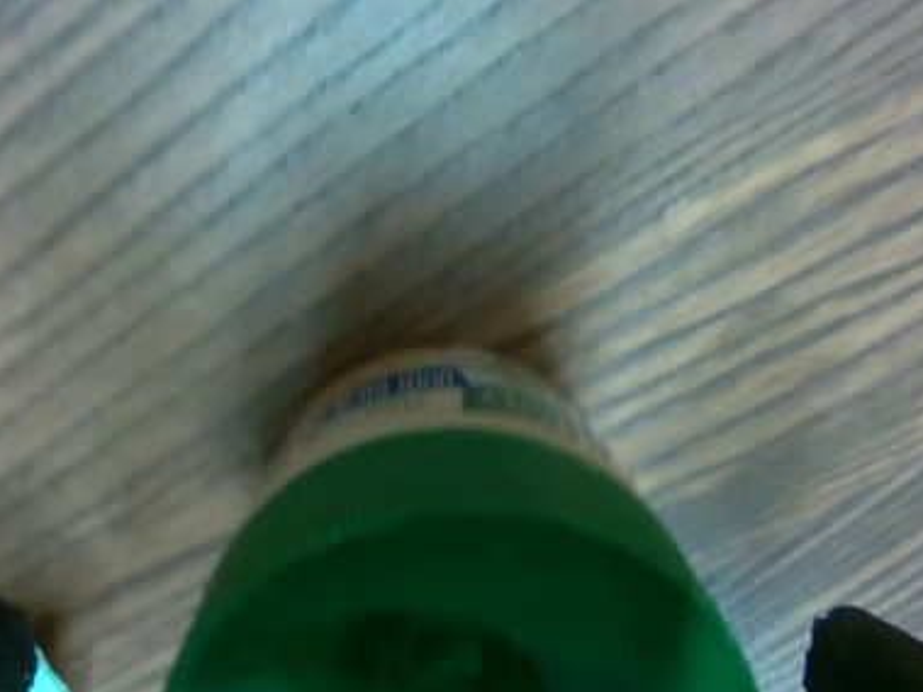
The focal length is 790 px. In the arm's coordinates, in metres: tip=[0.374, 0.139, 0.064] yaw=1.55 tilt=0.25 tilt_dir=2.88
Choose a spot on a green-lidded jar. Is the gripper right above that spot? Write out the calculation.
Green-lidded jar: pixel (461, 639)
Spot straight below the gripper: (434, 645)
Gap right in the picture ≈ 0.002 m
Gap up in the picture ≈ 0.011 m
Picture right, in the arm's axes = (cos(yaw), sin(yaw)) = (cos(1.55), sin(1.55)) = (0.021, 1.000)
Picture up, in the arm's axes = (-sin(yaw), cos(yaw)) = (-1.000, 0.021)
Move = gap right * picture right + gap up * picture up = 0.002 * (0.021, 1.000) + 0.011 * (-1.000, 0.021) = (-0.011, 0.002) m
New position = tip + move = (0.374, 0.139) + (-0.011, 0.002) = (0.363, 0.141) m
Length of the move = sqrt((-0.011)^2 + 0.002^2) = 0.011 m
Lined up (within 0.02 m)? 0.011 < 0.02, so yes
